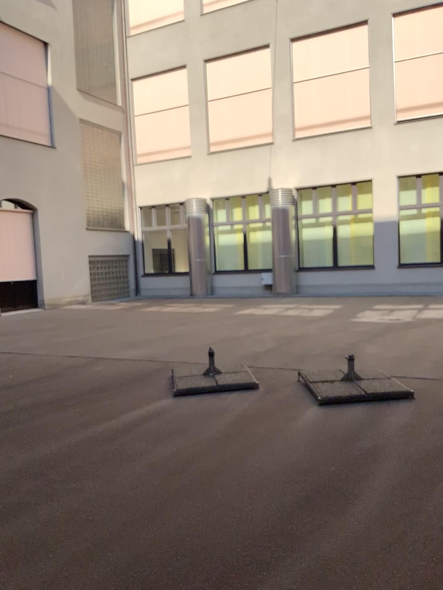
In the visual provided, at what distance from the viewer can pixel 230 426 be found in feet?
13.3

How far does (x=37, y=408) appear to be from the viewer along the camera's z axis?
486cm

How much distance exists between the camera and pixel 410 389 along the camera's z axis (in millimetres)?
4641

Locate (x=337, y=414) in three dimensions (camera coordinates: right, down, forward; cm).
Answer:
(96, 102, 417)

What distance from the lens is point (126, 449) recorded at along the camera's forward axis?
3709 mm

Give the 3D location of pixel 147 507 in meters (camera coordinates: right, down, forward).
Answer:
(-0.43, 1.22, 2.85)

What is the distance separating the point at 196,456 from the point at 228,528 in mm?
950

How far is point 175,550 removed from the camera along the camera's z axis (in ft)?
7.95

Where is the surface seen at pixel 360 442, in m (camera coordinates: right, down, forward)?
(0.99, 1.08, 3.59)

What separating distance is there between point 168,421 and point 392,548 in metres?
2.30

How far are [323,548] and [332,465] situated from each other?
913mm

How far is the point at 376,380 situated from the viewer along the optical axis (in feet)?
16.1

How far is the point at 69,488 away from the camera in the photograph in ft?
10.3

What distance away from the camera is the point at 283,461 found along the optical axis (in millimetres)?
3355

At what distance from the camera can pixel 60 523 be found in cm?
273
